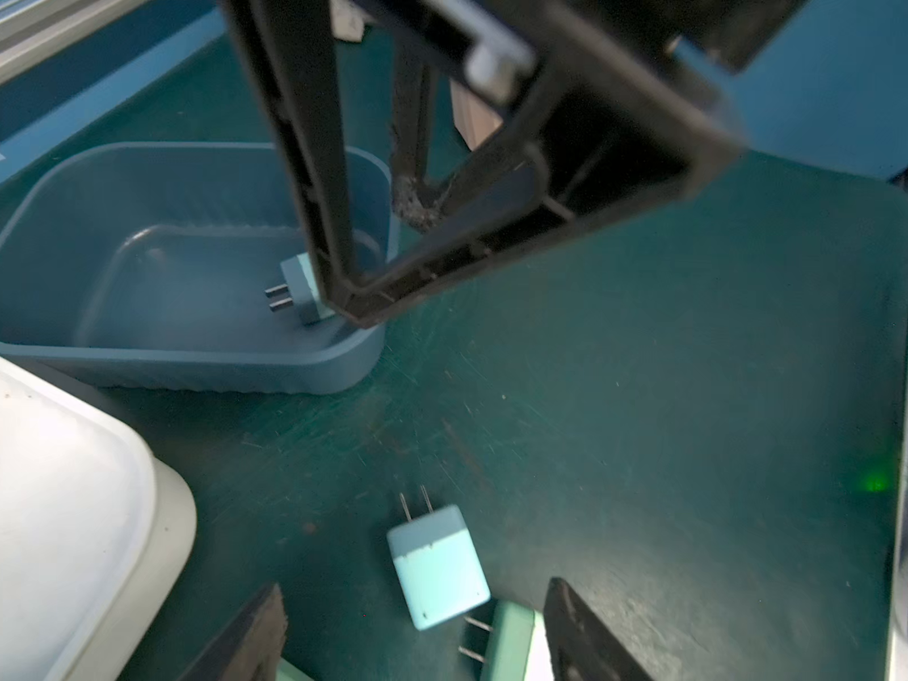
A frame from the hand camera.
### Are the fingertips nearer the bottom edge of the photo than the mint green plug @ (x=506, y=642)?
No.

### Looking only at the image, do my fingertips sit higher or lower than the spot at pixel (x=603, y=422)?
In the image, the fingertips appear lower than the spot at pixel (x=603, y=422).

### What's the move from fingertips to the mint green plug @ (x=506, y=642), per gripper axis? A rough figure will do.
To get to the mint green plug @ (x=506, y=642): 2in to the right, 4in down and 2in forward.

